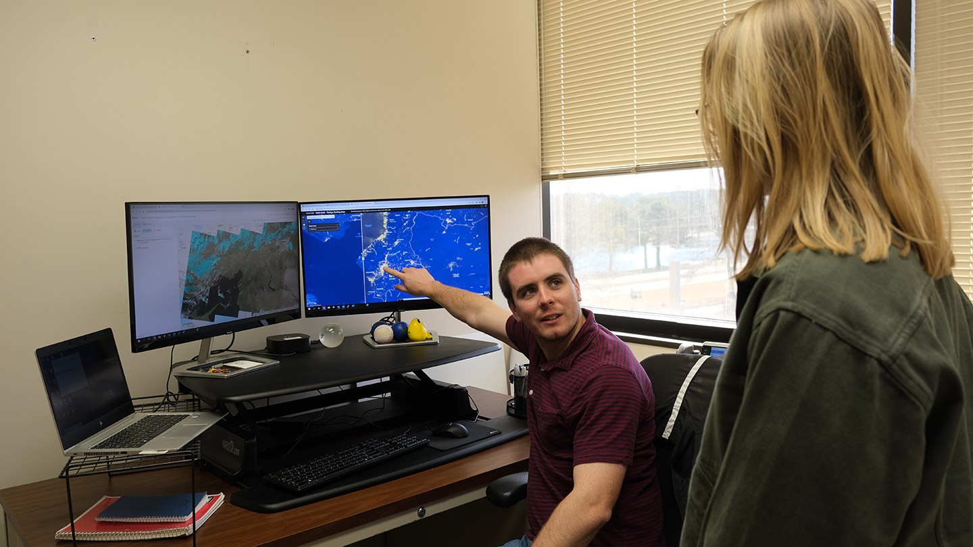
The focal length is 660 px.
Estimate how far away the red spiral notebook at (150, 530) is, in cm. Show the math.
Edges: (55, 538), (223, 494)
True size ≈ 36.3 cm
Apparent size = sqrt((223 - 55)^2 + (538 - 494)^2) = 174 px
Distance = focal length * true size / apparent size = 660 * 36.3 / 174 = 137.7 cm
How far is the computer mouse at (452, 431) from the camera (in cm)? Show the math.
Edges: (432, 430), (468, 430)
True size ≈ 10.3 cm
Apparent size = 468 - 432 = 36 px
Distance = focal length * true size / apparent size = 660 * 10.3 / 36 = 188.8 cm
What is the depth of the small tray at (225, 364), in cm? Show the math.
Edges: (173, 372), (279, 362)
True size ≈ 29.3 cm
Apparent size = sqrt((279 - 173)^2 + (372 - 362)^2) = 106 px
Distance = focal length * true size / apparent size = 660 * 29.3 / 106 = 182.4 cm
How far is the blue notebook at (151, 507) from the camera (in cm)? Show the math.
Edges: (100, 512), (200, 507)
True size ≈ 21.5 cm
Apparent size = sqrt((200 - 100)^2 + (512 - 507)^2) = 100 px
Distance = focal length * true size / apparent size = 660 * 21.5 / 100 = 141.9 cm
